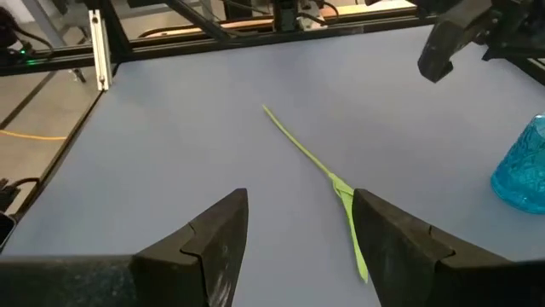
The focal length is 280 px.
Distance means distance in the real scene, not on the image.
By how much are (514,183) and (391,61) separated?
31.4cm

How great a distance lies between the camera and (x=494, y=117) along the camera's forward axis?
390 mm

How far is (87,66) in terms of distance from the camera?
1.983 feet

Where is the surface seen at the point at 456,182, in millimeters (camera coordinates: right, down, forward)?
(207, 32, 319)

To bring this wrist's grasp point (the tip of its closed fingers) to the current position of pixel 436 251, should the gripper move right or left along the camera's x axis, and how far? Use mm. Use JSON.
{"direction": "right", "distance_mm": 25}

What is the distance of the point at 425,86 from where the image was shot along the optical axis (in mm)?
456

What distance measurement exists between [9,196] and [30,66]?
1.421 feet

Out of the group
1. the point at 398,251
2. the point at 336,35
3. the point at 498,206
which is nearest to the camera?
the point at 398,251

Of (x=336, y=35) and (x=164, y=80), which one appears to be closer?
(x=164, y=80)

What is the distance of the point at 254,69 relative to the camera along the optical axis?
540 mm

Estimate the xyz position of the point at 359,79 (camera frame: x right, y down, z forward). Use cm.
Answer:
(14.4, -13.1, 48.5)

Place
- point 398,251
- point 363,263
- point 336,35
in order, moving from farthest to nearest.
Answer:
point 336,35 > point 363,263 > point 398,251

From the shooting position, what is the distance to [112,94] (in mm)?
517

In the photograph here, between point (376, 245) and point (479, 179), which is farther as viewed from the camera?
point (479, 179)

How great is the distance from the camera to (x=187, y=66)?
57.2 cm

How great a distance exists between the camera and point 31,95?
2.300 metres

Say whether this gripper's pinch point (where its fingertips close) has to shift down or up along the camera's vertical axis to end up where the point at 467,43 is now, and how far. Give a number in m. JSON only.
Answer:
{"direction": "up", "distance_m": 0.102}

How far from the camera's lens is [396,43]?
57.0 cm

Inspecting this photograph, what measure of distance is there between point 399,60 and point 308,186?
34.7 cm

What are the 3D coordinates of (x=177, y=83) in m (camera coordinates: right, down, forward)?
(-0.191, -0.136, 0.526)

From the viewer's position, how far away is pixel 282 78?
50.6 cm

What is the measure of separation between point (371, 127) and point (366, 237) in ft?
1.080

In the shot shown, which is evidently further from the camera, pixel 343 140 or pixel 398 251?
pixel 343 140

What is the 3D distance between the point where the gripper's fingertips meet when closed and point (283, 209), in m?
0.209

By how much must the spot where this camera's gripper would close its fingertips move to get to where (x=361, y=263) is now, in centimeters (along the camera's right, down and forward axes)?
(6.8, 8.3, 14.9)

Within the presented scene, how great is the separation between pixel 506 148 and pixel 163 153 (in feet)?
1.491

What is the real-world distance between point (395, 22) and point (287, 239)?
55.6 centimetres
